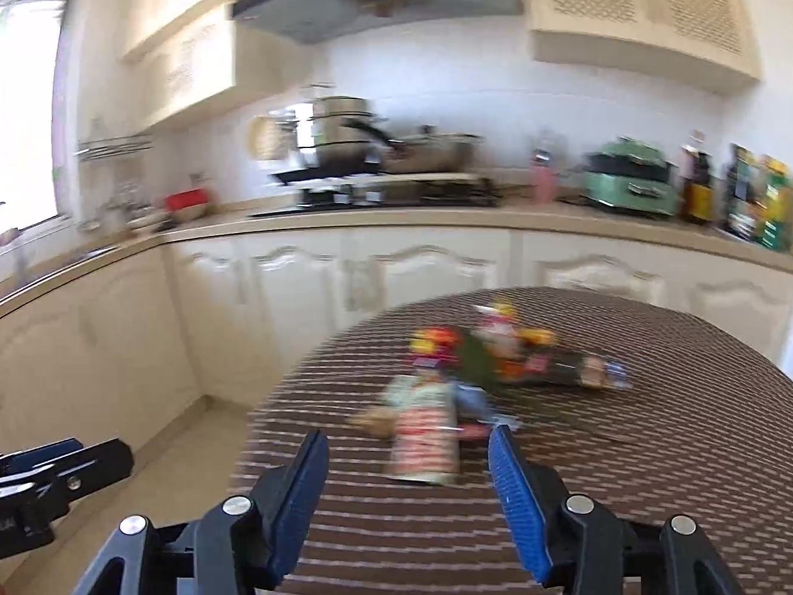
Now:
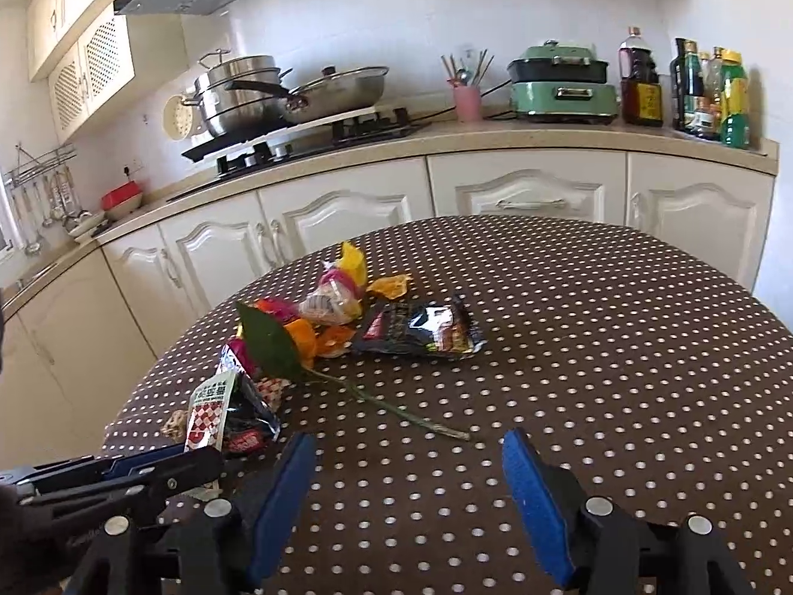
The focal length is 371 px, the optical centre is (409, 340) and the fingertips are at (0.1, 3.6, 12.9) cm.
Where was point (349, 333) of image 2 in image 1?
[515, 366]
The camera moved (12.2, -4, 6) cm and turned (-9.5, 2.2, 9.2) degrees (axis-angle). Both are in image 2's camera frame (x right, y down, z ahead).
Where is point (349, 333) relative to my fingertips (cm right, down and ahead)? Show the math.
Same point in image 1: (515, 366)
Lens distortion: small
Corrected for the turn = (515, 366) rotated by (9.5, -2.2, -9.2) degrees = (498, 289)
Parallax in x = 498 - 349 = 149 px
Pixels from centre = 498 - 409 = 89 px
Depth = (focal length * move right - pixels from centre * move ahead) / parallax = (371 * 12.2 - 89 * 6) / 149 = (4526.2 - 534) / 149 = 3992.2 / 149 = 26.8 cm
Right of the camera = (x - centre x) * depth / focal length = (349 - 409) * 26.8 / 371 = -4.3 cm
Down from the camera = (y - centre y) * depth / focal length = (333 - 340) * 26.8 / 371 = -0.5 cm
Offset = (right, down, depth) - fingertips = (-4.3, -0.5, 26.8) - (0.1, 3.6, 12.9) = (-4.4, -4.1, 13.9) cm
Between the fingers? no
